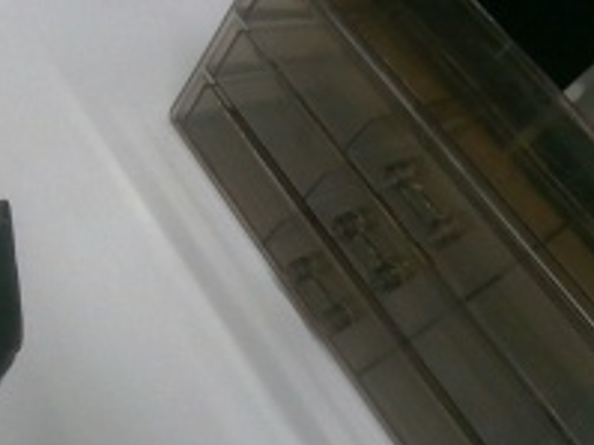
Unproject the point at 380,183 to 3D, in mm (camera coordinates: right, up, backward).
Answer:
(32, 15, -250)

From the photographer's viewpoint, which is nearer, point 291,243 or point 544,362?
point 544,362

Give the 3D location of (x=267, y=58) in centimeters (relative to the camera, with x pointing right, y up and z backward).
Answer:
(-1.3, 7.0, -27.1)

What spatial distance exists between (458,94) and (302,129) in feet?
0.397

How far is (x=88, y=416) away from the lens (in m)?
0.217

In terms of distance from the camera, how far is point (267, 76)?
27.3 cm

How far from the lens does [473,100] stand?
348 mm

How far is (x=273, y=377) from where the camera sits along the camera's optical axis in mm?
264

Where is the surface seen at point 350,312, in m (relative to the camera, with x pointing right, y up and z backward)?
(0.022, -0.037, -0.274)

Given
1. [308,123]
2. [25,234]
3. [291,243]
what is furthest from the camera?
[291,243]

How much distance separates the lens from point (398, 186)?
246 millimetres

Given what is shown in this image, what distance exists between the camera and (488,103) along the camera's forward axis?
345 millimetres

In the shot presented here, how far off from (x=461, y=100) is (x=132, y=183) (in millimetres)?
180

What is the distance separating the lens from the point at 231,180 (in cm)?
30.1

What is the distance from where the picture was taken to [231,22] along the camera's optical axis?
0.909ft

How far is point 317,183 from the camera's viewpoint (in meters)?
0.269

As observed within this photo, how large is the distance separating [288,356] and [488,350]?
0.081 meters

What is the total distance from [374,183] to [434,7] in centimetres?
14.6

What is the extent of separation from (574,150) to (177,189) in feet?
0.645

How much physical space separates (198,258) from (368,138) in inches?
3.53

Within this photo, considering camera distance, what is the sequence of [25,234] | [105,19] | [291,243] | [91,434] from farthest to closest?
[105,19] > [291,243] > [25,234] > [91,434]

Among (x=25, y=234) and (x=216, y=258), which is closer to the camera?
(x=25, y=234)
